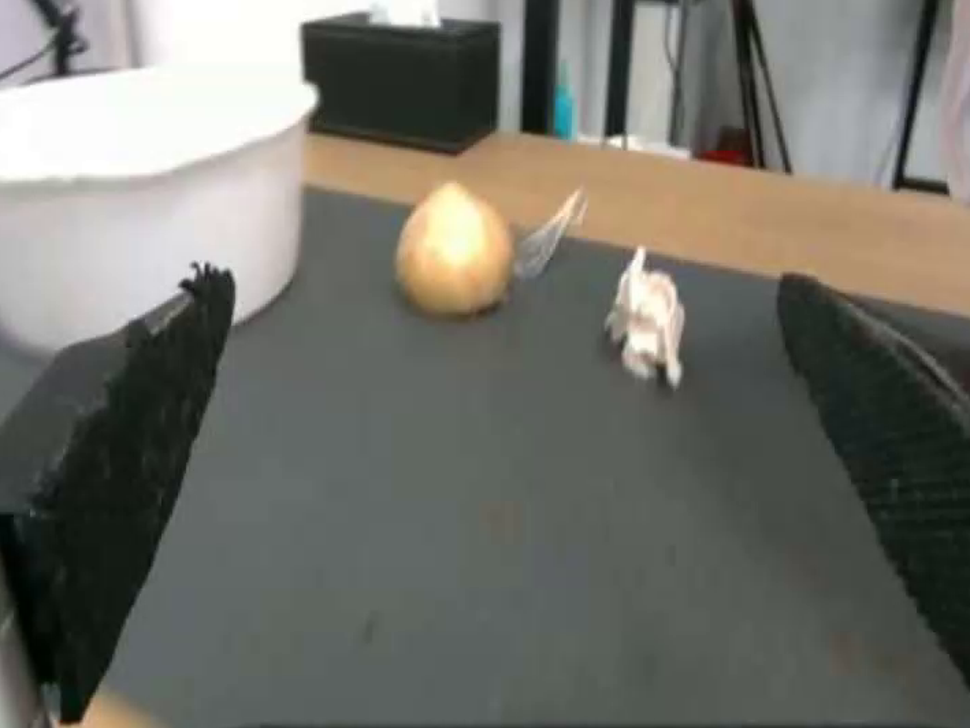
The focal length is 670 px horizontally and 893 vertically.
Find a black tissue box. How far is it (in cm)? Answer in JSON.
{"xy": [400, 80], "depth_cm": 76.3}
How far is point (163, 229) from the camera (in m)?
0.355
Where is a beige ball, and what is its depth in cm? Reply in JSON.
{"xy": [453, 251], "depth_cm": 41.4}
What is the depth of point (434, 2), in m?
0.859
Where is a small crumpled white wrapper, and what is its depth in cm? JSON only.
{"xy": [647, 318], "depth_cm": 36.8}
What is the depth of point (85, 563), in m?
0.081
